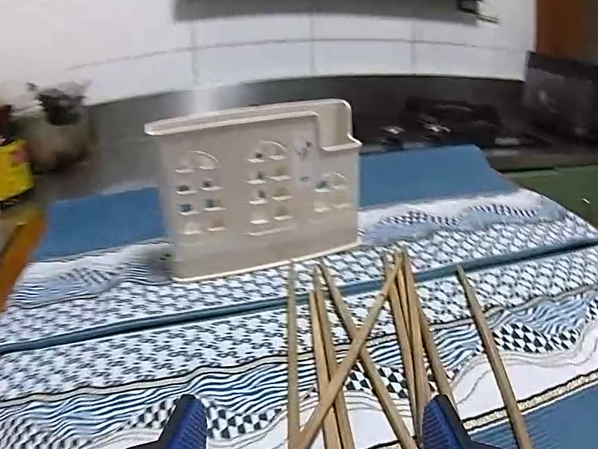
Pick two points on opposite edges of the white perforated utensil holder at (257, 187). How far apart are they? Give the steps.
Real size ~ 18.7 cm
Edges: (162, 203), (358, 165)
Size in pixels = sqrt((358 - 162)**2 + (203 - 165)**2) = 200 px
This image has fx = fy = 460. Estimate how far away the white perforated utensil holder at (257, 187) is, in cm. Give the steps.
Depth = focal length * real size / size in pixels = 460 * 18.7 / 200 = 43.0 cm
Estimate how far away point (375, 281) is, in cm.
41.5
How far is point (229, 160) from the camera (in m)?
0.379
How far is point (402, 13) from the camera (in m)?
1.196
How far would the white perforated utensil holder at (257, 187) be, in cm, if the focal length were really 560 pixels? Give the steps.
Depth = focal length * real size / size in pixels = 560 * 18.7 / 200 = 52.4 cm
